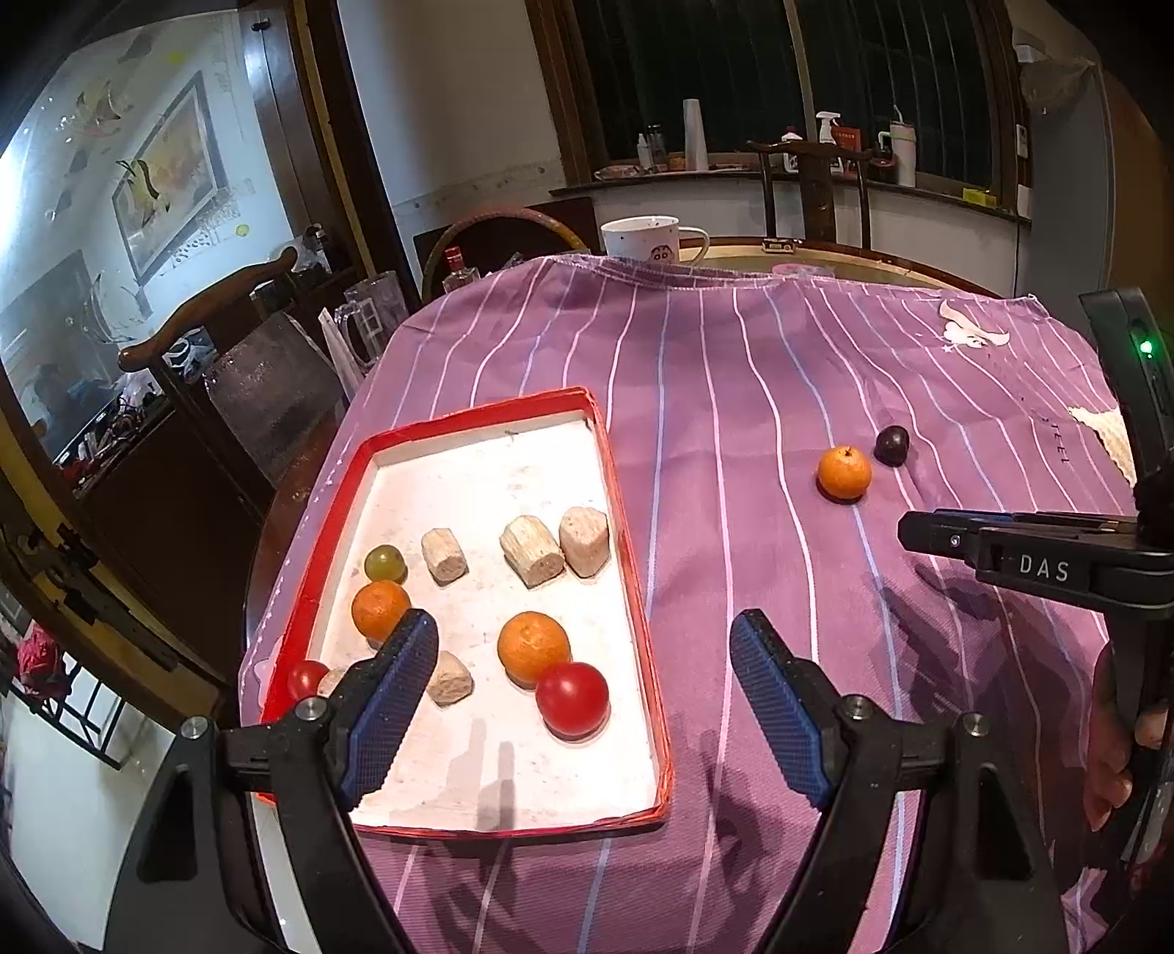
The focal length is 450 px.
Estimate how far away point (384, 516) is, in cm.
32.1
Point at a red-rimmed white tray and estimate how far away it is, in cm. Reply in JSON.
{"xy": [478, 766], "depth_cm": 17.7}
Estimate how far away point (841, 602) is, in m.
0.20
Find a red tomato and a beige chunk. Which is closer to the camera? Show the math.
Red tomato: pixel (572, 690), depth ≈ 17.2 cm
Beige chunk: pixel (532, 551), depth ≈ 23.9 cm
Depths: 17.2 < 23.9
Answer: red tomato
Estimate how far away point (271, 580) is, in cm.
33.6
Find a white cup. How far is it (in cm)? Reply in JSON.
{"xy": [642, 236], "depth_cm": 47.8}
